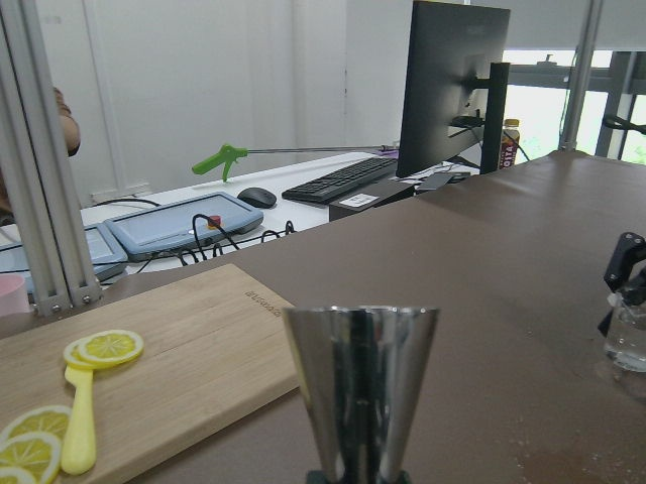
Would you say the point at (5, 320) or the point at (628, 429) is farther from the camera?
point at (5, 320)
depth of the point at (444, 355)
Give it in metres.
0.484
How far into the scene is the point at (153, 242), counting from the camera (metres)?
0.985
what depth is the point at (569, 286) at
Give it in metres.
0.609
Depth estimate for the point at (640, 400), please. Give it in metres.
0.412
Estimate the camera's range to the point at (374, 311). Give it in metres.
0.120
